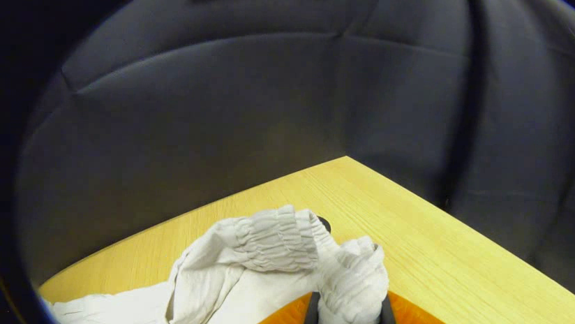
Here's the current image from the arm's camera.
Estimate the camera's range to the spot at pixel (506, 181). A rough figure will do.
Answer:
0.34 m.
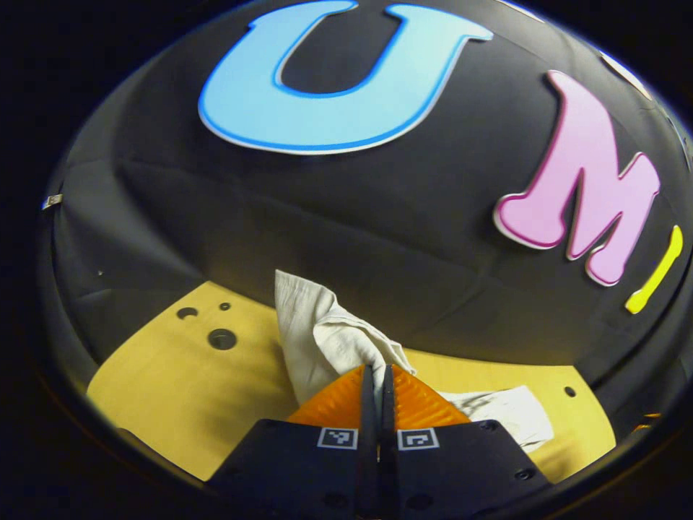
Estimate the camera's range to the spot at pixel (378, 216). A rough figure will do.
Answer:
0.23 m.
